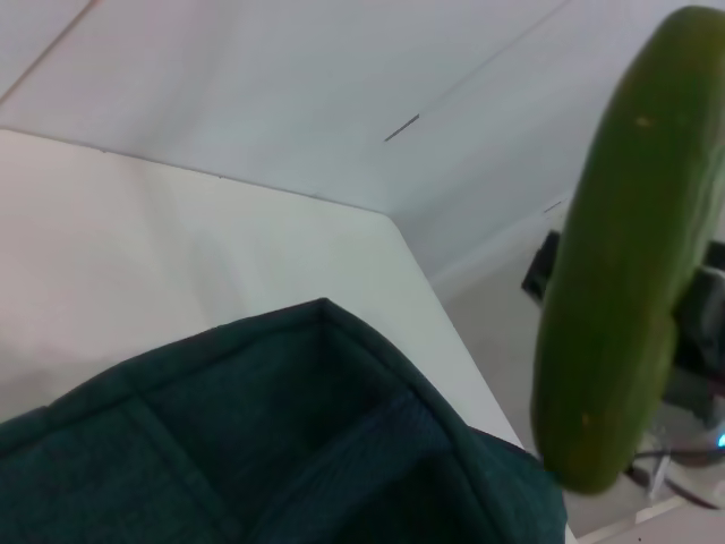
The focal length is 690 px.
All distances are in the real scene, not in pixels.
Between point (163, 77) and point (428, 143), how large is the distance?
36.9cm

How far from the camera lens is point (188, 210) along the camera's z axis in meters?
0.55

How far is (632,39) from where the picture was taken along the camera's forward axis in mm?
739

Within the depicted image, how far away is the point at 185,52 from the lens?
43.4 centimetres

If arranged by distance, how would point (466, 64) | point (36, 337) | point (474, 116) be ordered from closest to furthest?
point (36, 337) < point (466, 64) < point (474, 116)

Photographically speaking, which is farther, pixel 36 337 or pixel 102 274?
pixel 102 274

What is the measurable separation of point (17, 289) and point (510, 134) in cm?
62.8

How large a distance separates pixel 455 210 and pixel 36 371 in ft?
2.53

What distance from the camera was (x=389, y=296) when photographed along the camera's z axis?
0.79m

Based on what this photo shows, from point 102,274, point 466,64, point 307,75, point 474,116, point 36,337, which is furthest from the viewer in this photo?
point 474,116

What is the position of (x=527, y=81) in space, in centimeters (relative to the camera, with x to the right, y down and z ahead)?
(17.7, -20.0, 71.5)

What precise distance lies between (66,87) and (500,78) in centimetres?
42.1

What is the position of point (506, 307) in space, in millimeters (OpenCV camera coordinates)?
(352, 75, 1604)

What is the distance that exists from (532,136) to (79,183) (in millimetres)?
609

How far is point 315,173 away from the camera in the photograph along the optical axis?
2.290 feet

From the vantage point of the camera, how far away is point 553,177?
111.9 centimetres

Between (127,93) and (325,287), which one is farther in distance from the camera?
(325,287)

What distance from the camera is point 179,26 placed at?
1.345 feet

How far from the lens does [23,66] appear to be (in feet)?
1.26

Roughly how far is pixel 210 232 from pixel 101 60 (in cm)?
17.6

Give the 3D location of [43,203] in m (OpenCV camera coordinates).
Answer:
(-0.189, -0.044, 0.423)

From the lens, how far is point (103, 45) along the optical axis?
15.65 inches

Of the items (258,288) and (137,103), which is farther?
(258,288)
